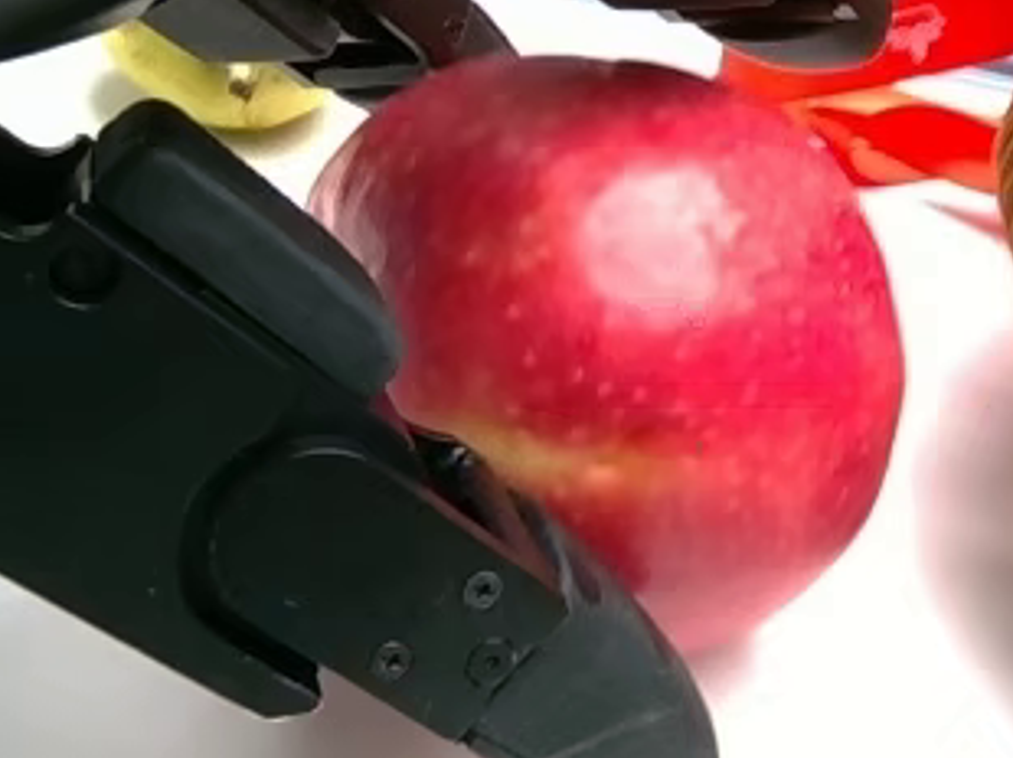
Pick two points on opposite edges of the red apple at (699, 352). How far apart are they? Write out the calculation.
Actual size ~ 6.7 cm
Edges: (395, 96), (873, 498)
Size in the image = sqrt((873 - 395)**2 + (498 - 96)**2) = 625 px
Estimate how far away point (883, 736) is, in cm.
16.3
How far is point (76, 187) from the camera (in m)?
0.086
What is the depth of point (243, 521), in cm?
9.1
